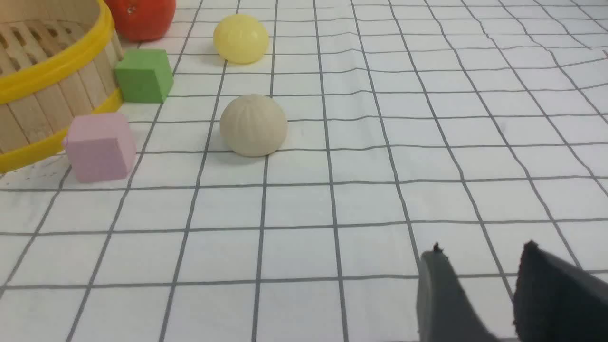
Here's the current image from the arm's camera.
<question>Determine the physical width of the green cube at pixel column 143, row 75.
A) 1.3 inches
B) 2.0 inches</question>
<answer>B) 2.0 inches</answer>
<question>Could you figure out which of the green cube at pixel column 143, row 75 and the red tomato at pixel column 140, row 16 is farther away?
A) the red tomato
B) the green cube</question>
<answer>A) the red tomato</answer>
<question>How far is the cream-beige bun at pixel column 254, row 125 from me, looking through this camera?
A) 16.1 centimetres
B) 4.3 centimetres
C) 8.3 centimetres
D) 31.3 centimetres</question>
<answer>D) 31.3 centimetres</answer>
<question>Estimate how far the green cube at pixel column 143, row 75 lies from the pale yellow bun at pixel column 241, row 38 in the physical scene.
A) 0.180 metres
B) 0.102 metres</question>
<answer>B) 0.102 metres</answer>
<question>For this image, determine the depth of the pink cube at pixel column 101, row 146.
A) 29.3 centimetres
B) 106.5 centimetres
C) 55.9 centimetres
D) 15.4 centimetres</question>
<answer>A) 29.3 centimetres</answer>
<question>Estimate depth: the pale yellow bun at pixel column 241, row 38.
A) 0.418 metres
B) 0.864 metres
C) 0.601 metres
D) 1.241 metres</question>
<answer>A) 0.418 metres</answer>
